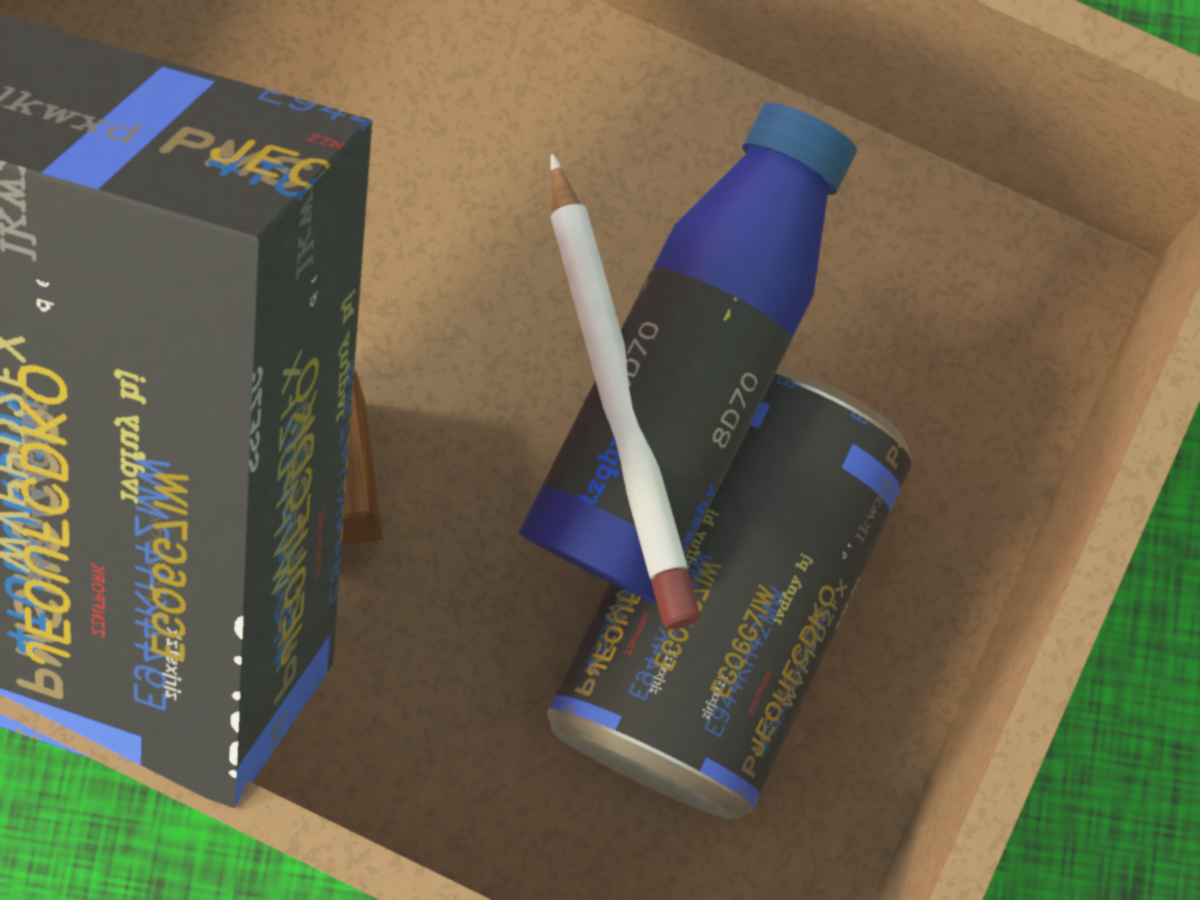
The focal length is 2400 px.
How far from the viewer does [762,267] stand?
655mm

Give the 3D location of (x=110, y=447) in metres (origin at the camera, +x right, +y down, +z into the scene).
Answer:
(-0.113, -0.001, 0.553)

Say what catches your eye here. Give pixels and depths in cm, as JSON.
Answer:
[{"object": "bottle", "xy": [700, 346], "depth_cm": 65.2}, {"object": "pen", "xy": [619, 407], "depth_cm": 65.2}]

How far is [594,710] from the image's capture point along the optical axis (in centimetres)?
67.3

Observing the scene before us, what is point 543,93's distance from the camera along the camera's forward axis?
774 millimetres

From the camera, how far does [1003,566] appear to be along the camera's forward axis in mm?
745

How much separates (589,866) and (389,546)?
115 mm

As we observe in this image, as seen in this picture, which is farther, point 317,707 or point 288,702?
point 317,707

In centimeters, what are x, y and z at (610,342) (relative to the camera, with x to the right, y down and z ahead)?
(0.3, -3.0, 65.9)

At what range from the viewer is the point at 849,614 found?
0.741 m

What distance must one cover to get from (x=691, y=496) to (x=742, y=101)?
17.5 centimetres

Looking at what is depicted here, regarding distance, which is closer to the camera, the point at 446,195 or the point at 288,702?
the point at 288,702

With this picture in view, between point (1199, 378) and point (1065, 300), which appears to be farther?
point (1065, 300)

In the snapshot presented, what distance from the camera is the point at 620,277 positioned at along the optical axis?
30.00 inches

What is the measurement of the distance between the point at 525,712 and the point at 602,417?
0.119m

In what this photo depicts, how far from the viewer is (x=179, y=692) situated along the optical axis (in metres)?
0.590

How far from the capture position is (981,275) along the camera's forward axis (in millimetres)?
765

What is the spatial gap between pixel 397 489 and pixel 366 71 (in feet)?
0.453
